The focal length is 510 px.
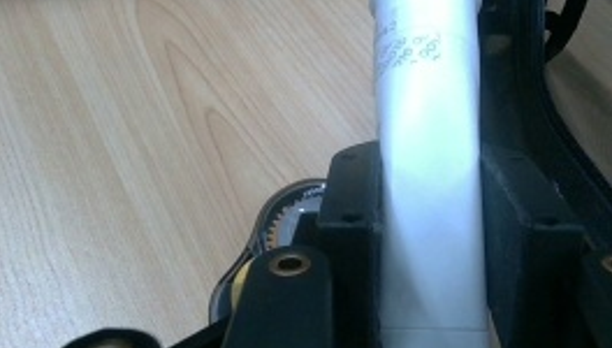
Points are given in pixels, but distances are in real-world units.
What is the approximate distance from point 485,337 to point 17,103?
230mm

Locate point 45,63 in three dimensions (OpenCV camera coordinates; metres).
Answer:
(-0.121, -0.052, 0.255)

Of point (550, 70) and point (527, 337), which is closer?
point (527, 337)

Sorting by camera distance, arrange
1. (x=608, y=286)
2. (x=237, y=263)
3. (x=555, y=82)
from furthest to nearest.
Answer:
(x=555, y=82), (x=237, y=263), (x=608, y=286)

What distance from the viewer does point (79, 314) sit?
0.626 ft

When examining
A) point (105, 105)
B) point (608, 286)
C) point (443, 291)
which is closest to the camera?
point (608, 286)

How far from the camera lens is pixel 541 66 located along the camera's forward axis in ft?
0.529

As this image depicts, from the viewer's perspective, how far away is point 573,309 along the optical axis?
0.070 meters

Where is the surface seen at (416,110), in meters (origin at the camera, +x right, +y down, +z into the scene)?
(0.023, -0.013, 0.101)

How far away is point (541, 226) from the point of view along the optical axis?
0.071 m

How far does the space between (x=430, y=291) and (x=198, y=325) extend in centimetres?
12.2

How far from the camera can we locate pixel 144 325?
18.8cm

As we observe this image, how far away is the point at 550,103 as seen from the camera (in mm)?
153

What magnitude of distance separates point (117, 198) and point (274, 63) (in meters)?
0.100

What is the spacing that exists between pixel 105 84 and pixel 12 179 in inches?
2.30

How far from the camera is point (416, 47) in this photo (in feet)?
0.358

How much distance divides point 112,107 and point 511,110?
6.88 inches

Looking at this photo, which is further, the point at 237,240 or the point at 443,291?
the point at 237,240

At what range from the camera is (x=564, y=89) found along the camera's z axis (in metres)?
0.260

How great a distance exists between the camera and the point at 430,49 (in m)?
0.108

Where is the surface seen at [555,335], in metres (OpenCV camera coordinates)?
(0.039, 0.025, 0.075)

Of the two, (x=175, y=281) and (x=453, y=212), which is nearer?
(x=453, y=212)
